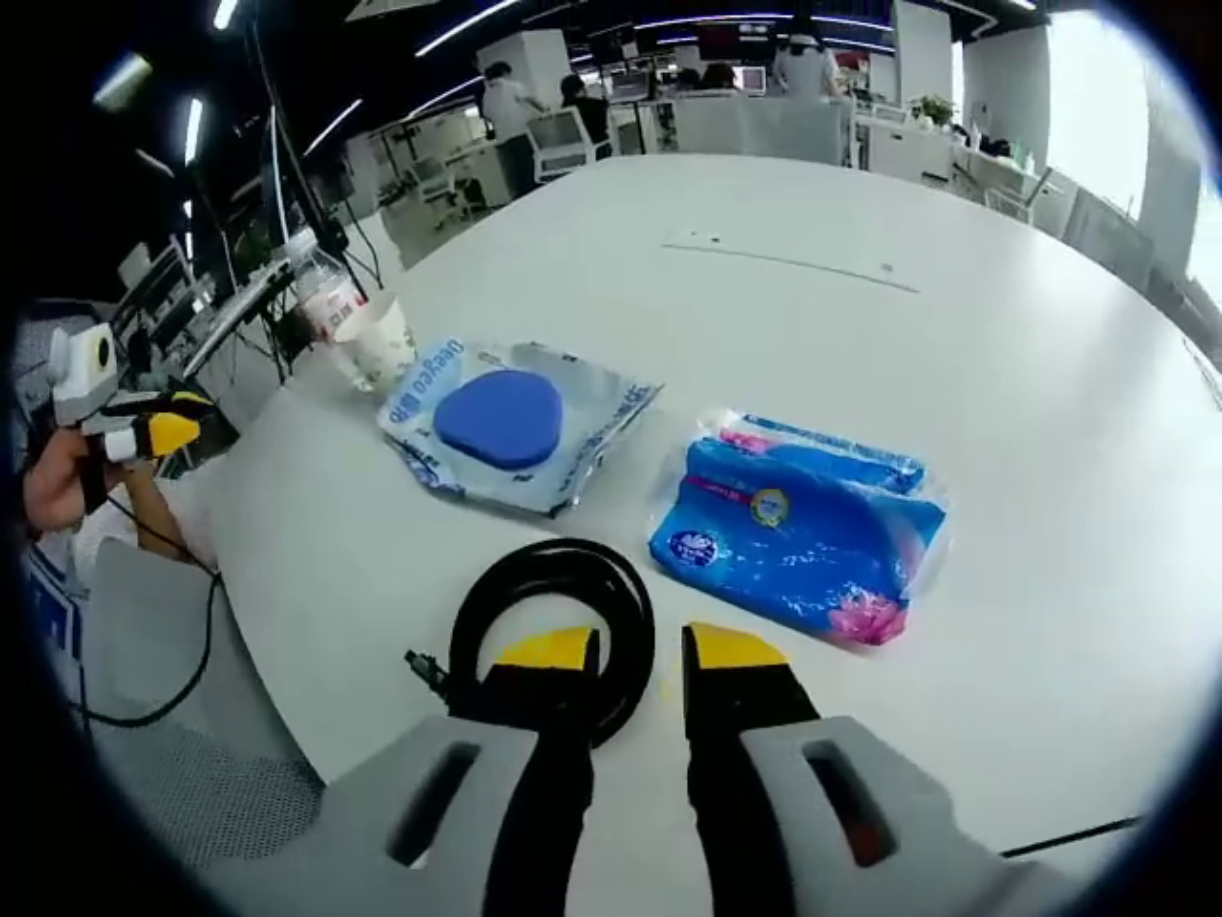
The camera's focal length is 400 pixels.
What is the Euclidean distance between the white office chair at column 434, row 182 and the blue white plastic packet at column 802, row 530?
200.6 inches
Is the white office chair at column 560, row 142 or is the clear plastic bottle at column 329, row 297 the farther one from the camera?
The white office chair
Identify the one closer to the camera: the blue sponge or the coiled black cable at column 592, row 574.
The coiled black cable
